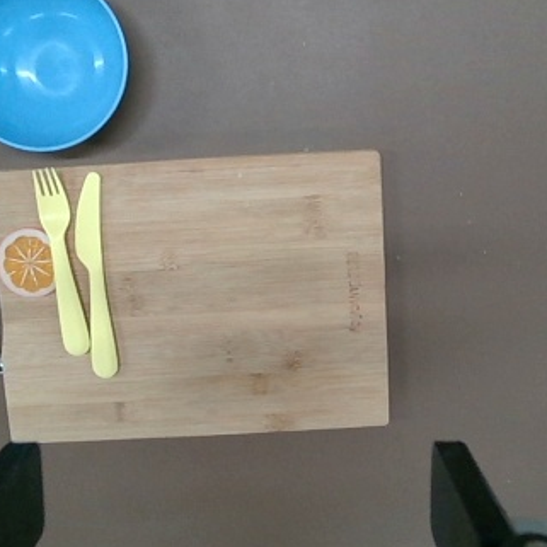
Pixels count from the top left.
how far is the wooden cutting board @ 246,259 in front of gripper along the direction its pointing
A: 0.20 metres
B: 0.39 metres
B

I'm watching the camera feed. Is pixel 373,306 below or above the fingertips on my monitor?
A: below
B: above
B

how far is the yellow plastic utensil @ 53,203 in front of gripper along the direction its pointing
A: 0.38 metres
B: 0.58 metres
A

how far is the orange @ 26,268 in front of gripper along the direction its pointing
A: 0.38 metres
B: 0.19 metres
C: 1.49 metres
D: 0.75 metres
A

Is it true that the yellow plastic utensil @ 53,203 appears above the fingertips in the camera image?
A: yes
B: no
A

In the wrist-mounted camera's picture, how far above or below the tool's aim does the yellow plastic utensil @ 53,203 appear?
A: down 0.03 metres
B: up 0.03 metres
B

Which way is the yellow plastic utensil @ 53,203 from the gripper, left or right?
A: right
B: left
B

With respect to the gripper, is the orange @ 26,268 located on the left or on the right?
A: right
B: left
B

